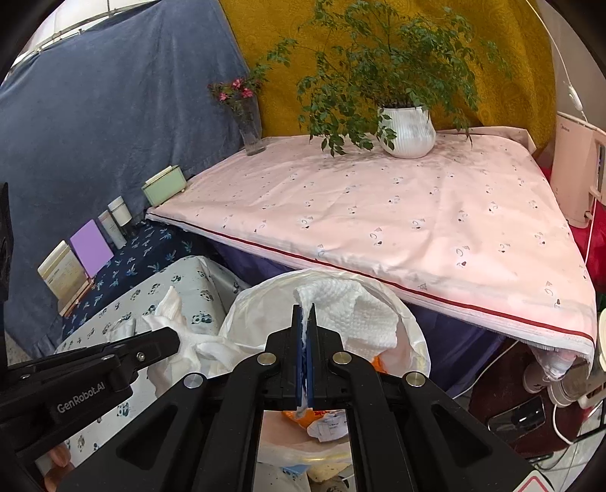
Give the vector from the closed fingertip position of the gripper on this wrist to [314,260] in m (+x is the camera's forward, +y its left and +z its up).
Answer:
(0.208, -0.013, 0.028)

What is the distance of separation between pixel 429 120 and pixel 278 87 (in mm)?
719

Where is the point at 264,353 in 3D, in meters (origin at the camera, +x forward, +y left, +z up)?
(0.081, 0.015, -0.037)

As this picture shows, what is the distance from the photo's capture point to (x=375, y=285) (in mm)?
276

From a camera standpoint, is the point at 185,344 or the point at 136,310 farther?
the point at 136,310

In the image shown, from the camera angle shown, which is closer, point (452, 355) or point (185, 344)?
point (185, 344)

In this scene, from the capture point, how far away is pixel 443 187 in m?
0.381

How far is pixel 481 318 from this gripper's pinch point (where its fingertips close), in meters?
0.203

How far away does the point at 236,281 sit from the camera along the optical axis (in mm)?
607

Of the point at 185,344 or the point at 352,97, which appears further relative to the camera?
the point at 352,97

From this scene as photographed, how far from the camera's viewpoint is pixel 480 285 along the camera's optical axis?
0.206 metres

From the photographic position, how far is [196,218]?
554mm

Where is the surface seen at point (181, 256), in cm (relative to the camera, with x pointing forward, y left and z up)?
(80.1, 46.8, -0.9)

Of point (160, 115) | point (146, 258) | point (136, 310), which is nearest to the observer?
point (136, 310)

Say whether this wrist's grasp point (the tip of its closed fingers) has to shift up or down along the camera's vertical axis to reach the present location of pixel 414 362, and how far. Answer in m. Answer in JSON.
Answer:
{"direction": "down", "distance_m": 0.069}

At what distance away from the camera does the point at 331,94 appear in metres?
0.458

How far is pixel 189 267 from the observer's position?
46.9 centimetres

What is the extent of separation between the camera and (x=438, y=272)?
240 millimetres

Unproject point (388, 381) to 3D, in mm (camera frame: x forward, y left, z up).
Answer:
(71, -30, -45)

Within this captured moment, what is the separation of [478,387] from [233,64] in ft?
4.875

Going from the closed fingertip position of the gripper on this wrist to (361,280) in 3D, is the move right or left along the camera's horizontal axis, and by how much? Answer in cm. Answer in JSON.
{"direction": "right", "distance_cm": 7.0}

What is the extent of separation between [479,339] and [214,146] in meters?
1.342

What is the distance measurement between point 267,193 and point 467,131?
1.641 ft

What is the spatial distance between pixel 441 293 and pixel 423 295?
0.022m

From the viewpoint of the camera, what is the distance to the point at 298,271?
32.9 centimetres

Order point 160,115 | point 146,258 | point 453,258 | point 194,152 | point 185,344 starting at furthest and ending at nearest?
point 194,152 → point 160,115 → point 146,258 → point 453,258 → point 185,344

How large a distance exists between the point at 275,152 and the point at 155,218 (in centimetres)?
57.1
